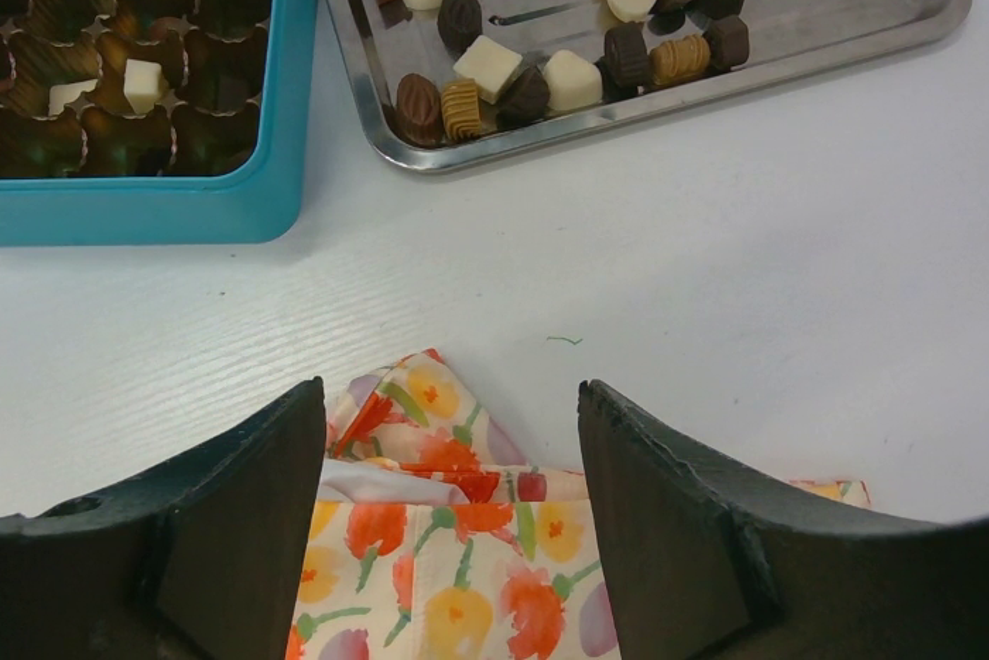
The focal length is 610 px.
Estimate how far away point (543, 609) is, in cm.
24.3
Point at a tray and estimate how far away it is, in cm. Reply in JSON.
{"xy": [827, 24], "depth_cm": 34.5}
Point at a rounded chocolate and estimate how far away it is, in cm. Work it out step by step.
Position in the image: (420, 105)
Opposite edges: (415, 73), (421, 145)
Apparent size = √((421 - 415)² + (145 - 73)²) = 72 px
Physical size ≈ 3.9 cm
Distance = focal length × physical size / apparent size = 610 × 3.9 / 72 = 33.0 cm
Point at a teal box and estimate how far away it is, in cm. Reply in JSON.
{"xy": [236, 207], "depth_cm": 27.7}
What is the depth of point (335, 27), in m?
0.342
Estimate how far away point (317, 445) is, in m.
0.138
